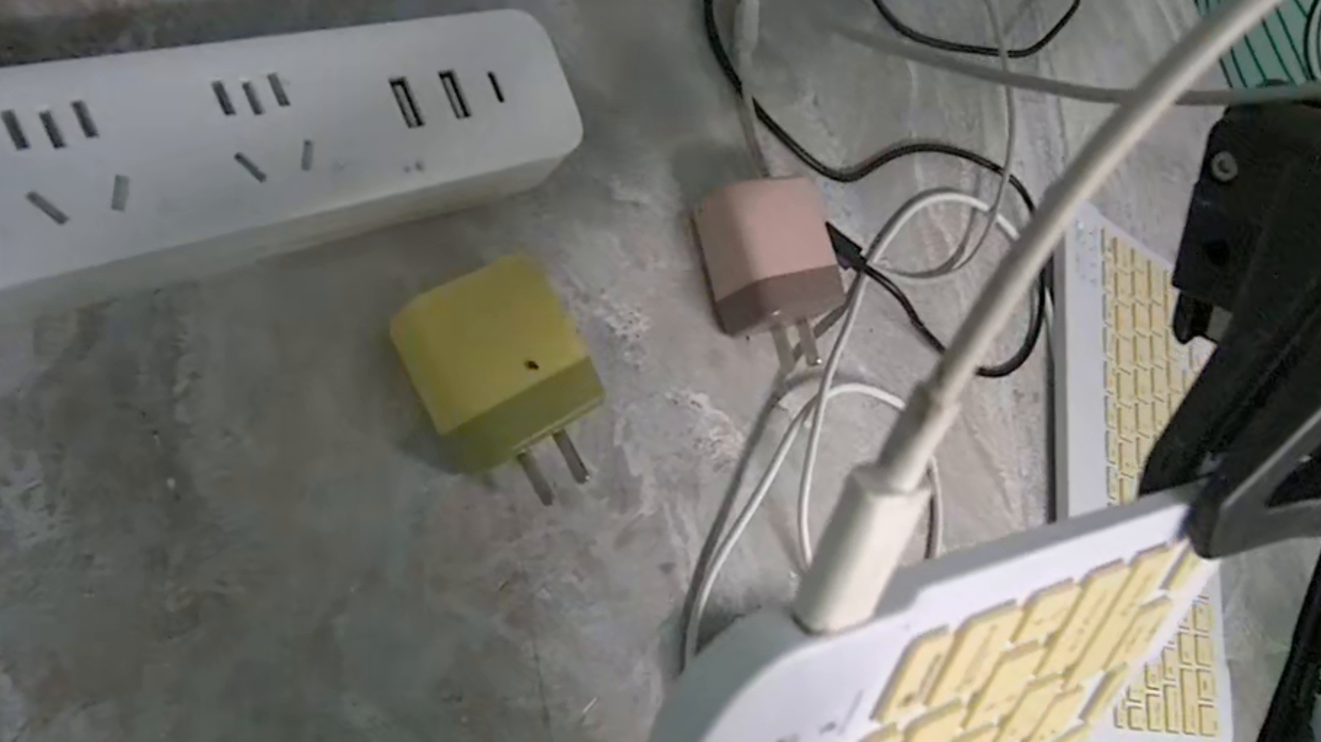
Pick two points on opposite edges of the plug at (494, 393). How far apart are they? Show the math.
Physical span ≈ 4.5 cm
Endpoints: (433, 423), (586, 350)
Span in the image = √((586 - 433)² + (423 - 350)²) = 170 px
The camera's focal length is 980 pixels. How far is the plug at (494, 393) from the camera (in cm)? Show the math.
Distance = focal length × physical span / span in the image = 980 × 4.5 / 170 = 25.9 cm
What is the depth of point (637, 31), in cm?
33.8
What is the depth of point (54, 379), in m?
0.223
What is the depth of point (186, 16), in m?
0.251
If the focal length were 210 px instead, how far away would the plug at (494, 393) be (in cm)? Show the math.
Distance = focal length × physical span / span in the image = 210 × 4.5 / 170 = 5.6 cm
